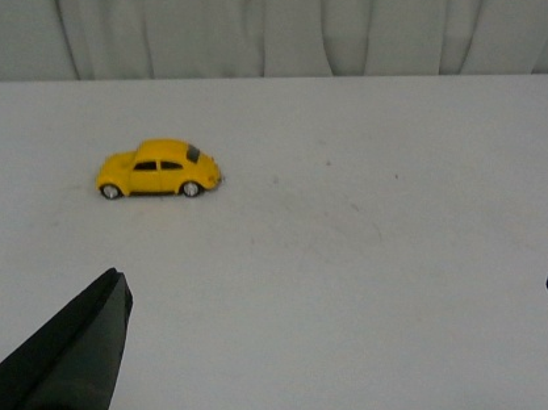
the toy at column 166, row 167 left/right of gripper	left
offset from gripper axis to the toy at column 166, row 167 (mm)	left 106; down 177
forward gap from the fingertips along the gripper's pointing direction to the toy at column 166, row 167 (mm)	327
